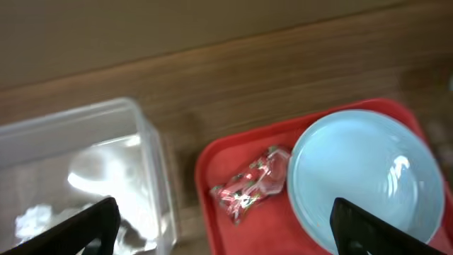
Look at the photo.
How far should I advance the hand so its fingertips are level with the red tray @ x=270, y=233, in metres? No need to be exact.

0.13 m

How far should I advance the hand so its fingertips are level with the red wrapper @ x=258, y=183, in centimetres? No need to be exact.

15 cm

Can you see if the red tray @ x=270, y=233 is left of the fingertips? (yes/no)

no

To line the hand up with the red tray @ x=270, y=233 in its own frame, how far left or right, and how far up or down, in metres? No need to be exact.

0.06 m right / 0.18 m down

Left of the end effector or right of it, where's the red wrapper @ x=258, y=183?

right

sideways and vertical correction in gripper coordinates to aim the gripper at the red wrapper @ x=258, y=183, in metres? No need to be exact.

0.04 m right / 0.11 m down

